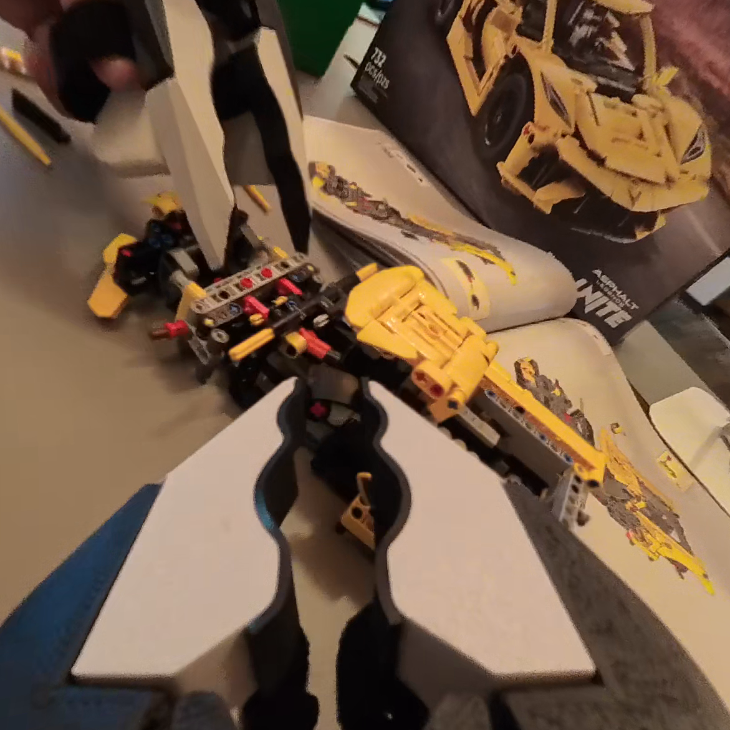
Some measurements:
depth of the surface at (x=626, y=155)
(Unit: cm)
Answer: 44.2
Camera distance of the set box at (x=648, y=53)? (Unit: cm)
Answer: 42.6
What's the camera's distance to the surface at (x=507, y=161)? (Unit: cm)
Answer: 49.8
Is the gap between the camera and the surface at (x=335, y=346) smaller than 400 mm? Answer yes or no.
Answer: yes
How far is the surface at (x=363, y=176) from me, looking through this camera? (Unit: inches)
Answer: 17.8
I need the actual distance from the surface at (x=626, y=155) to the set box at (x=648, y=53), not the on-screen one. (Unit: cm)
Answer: 6.7
